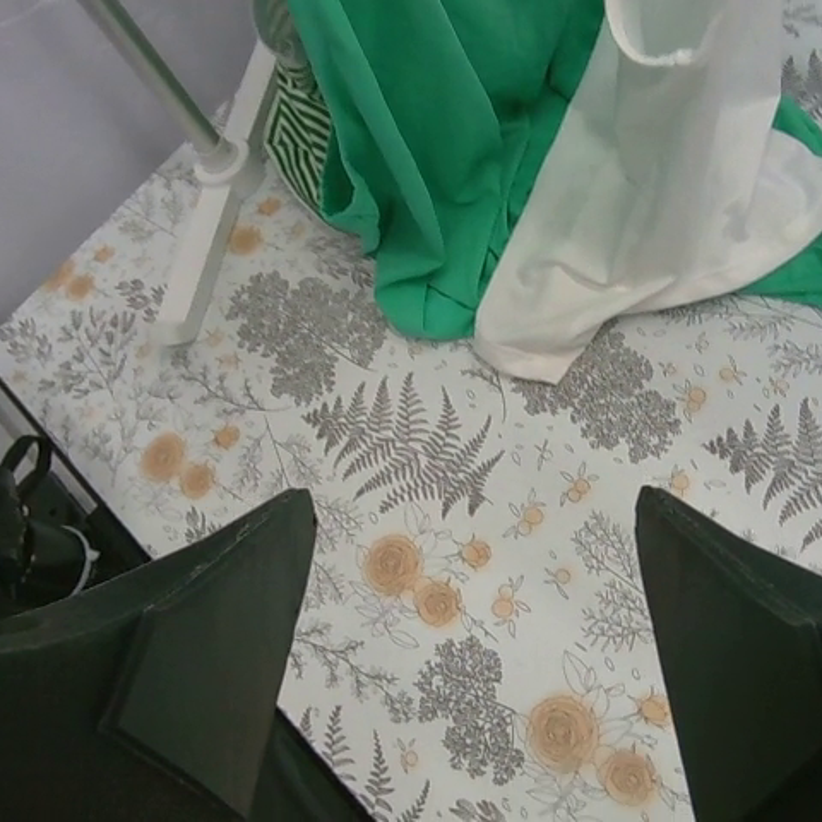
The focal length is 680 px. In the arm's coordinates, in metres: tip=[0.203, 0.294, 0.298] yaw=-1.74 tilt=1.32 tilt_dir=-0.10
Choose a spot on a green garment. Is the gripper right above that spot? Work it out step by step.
Green garment: at (447, 93)
Where the gripper would land: (600, 649)
Error right in the image ≈ -0.054 m
Error up in the image ≈ 0.305 m
Image right, in the arm's axes = (cos(yaw), sin(yaw)) = (cos(-1.74), sin(-1.74)) = (-0.168, -0.986)
Image up, in the arm's axes = (-sin(yaw), cos(yaw)) = (0.986, -0.168)
Move = error right × image right + error up × image up = -0.054 × (-0.168, -0.986) + 0.305 × (0.986, -0.168) = (0.310, 0.002) m
New position = tip + move = (0.203, 0.294) + (0.310, 0.002) = (0.513, 0.296) m
Distance to move = √(0.310² + 0.002²) = 0.310 m
Lined up (within 0.02 m)? 0.310 ≥ 0.02, so no
